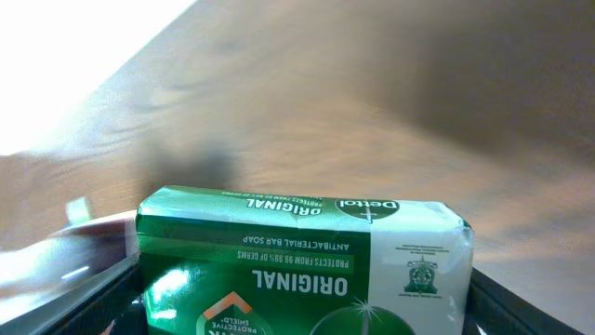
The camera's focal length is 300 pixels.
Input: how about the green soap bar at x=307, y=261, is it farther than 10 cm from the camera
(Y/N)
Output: N
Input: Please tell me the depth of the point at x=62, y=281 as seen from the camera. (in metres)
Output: 0.289 m
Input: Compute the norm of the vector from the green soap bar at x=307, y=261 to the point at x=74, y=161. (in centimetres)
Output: 68.7 cm
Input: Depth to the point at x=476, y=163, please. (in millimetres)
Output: 187 mm
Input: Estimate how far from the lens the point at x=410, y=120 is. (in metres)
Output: 0.213 m
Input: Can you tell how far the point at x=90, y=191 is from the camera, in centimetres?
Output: 53.6 cm
